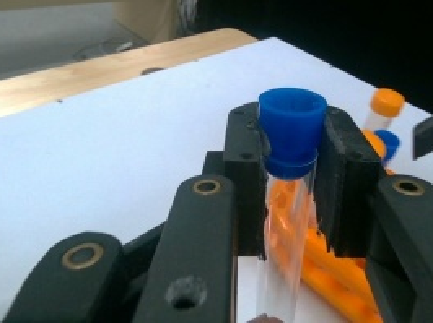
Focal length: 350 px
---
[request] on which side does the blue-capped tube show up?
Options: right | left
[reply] right
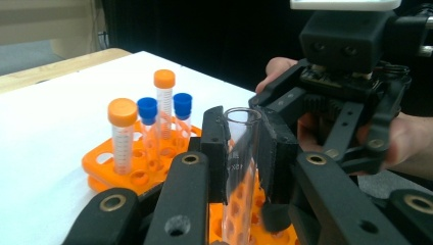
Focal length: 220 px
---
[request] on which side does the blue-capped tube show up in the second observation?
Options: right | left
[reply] left
